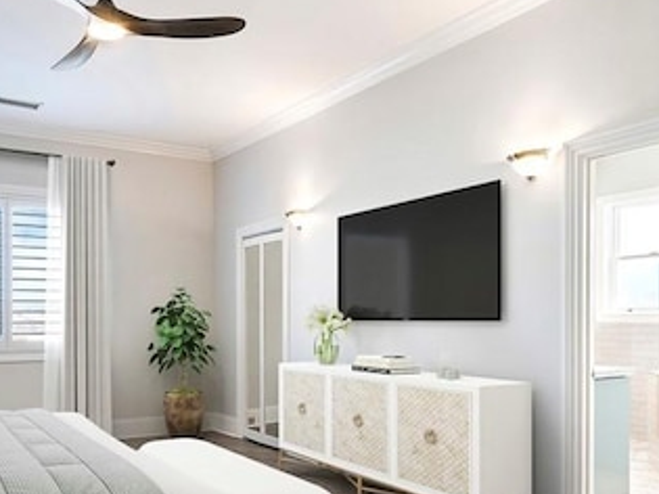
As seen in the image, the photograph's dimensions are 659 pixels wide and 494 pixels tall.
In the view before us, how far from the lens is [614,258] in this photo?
6.10 m

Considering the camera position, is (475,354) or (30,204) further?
(30,204)

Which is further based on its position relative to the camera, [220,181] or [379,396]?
[220,181]

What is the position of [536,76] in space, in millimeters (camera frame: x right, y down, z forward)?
(1034, -857, 3531)

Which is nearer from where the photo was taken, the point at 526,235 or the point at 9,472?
the point at 9,472

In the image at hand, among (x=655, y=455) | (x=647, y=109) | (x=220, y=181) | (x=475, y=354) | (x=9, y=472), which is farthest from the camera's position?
(x=220, y=181)

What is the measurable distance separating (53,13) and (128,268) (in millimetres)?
2853

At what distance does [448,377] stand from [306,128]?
2524mm

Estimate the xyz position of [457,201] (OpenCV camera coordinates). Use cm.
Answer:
(72, -24, 382)

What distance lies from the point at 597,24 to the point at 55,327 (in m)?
4.46

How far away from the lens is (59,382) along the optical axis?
5.11 metres

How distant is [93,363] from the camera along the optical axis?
527cm

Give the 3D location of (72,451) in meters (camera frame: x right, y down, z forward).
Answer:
(-0.86, 0.68, 1.91)

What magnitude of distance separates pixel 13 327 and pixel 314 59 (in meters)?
3.38

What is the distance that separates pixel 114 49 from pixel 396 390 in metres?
2.70

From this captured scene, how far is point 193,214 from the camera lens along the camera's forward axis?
624 cm

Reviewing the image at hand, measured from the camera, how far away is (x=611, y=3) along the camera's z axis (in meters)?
3.24

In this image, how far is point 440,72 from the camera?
4.02m

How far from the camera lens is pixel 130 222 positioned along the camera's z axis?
19.1 ft

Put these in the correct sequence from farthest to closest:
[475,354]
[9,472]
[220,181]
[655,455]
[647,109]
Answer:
[220,181]
[655,455]
[475,354]
[647,109]
[9,472]

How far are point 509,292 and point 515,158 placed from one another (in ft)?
2.31

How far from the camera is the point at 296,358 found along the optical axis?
5002 mm

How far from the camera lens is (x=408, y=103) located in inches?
166
